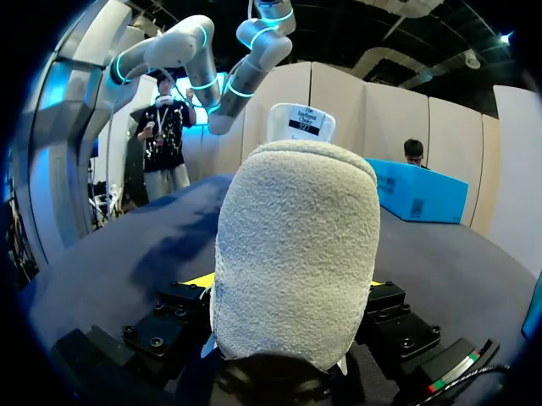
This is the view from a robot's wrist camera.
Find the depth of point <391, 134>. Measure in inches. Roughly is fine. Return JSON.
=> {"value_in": 61}
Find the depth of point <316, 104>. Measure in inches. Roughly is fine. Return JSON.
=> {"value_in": 58}
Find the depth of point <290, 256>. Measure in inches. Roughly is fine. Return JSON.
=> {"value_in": 2}
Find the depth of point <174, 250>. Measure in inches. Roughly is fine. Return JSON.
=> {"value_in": 8}
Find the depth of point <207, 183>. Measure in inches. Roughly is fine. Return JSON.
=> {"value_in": 24}
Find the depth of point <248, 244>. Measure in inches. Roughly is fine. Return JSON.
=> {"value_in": 2}
